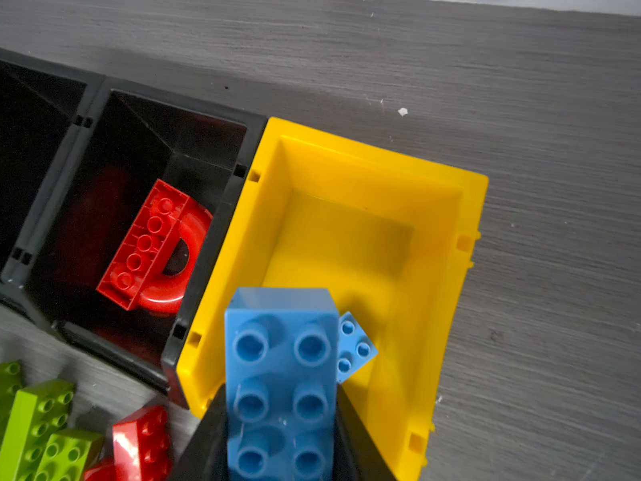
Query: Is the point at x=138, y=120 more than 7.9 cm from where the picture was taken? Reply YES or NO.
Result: YES
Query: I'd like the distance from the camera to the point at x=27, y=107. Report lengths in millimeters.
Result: Roughly 200 mm
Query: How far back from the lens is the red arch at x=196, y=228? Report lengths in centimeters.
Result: Roughly 20.5 cm
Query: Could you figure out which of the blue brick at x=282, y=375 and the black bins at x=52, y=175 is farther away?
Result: The black bins
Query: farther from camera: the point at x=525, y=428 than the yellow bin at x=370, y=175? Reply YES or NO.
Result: YES
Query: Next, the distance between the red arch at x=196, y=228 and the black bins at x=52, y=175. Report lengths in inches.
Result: Roughly 3.7 in
